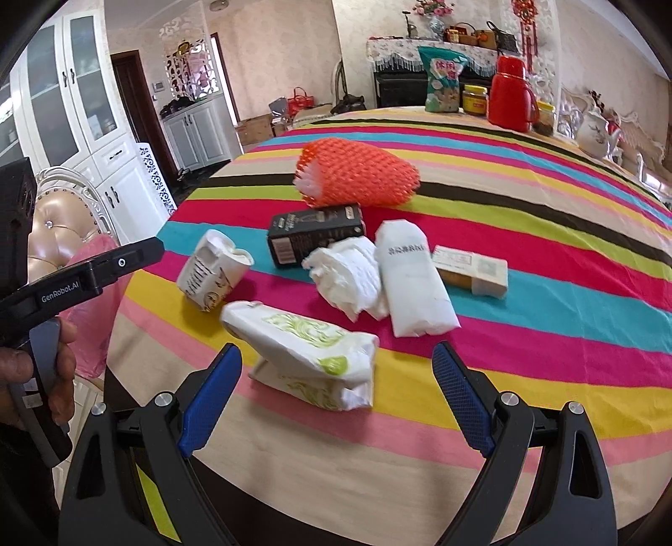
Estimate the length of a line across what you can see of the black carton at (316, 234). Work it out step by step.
Real span ≈ 8.5 cm
Edges: (267, 244), (364, 226)
Span in pixels = sqrt((364 - 267)^2 + (244 - 226)^2) = 99 px
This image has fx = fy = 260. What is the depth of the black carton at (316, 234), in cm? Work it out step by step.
Distance = focal length * real span / span in pixels = 260 * 8.5 / 99 = 22.3 cm
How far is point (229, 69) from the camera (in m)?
2.84
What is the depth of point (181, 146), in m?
2.57
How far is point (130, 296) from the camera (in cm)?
25.3
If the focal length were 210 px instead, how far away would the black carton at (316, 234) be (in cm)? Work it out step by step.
Distance = focal length * real span / span in pixels = 210 * 8.5 / 99 = 18.0 cm
